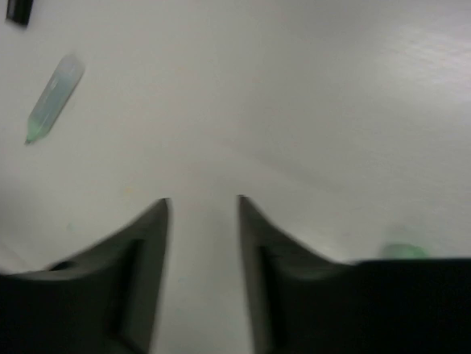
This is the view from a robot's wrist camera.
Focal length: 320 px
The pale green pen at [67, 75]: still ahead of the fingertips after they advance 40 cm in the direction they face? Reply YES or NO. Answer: NO.
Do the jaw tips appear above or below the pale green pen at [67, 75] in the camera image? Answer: Below.
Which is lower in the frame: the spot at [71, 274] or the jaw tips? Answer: The spot at [71, 274].
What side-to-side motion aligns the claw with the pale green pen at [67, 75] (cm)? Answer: left by 13.3
